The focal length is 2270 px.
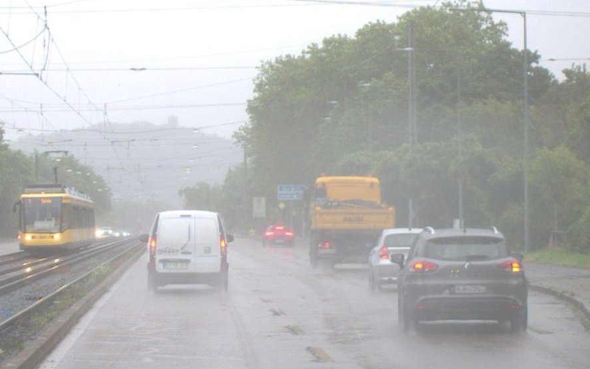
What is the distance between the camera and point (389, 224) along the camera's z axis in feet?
231

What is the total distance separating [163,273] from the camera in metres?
47.8

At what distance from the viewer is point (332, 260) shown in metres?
71.1

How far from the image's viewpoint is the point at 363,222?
70.4 m

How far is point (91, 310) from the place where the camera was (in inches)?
1798

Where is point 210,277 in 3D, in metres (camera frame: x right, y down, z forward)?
(-1.78, 1.94, 47.89)

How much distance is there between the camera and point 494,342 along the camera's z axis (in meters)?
30.5

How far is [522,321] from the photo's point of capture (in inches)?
1197

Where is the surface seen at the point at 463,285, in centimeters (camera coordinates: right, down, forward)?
(227, 134, 3044)

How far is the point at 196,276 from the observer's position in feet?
157

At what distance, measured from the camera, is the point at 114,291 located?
176 ft
